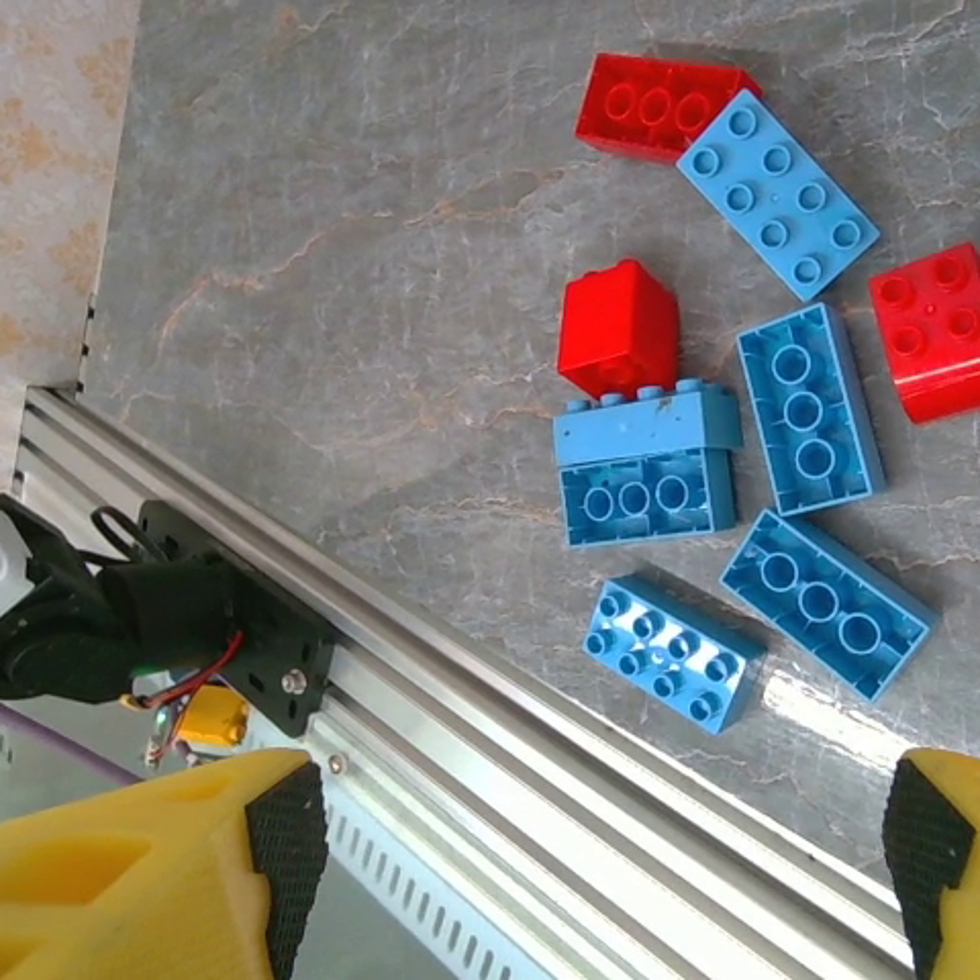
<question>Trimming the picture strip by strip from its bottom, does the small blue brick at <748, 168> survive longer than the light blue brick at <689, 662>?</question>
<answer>Yes</answer>
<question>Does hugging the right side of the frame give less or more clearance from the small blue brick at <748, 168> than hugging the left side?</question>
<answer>Less</answer>
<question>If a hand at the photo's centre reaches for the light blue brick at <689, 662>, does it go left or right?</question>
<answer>Right</answer>
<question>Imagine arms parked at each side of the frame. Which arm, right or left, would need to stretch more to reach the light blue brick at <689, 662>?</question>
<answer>Left</answer>
